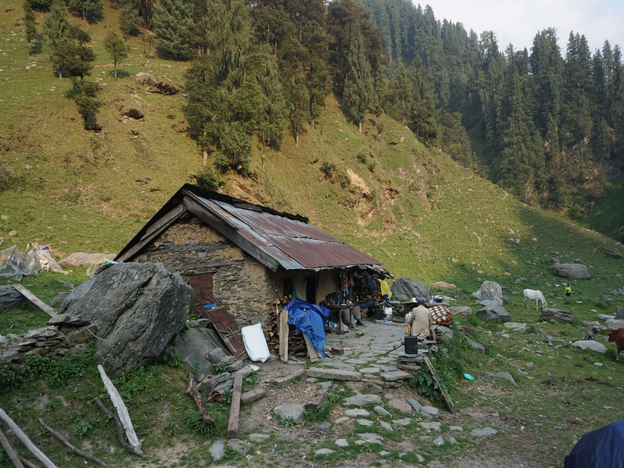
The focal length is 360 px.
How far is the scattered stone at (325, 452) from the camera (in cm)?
632.8
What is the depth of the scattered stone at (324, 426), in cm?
729.7
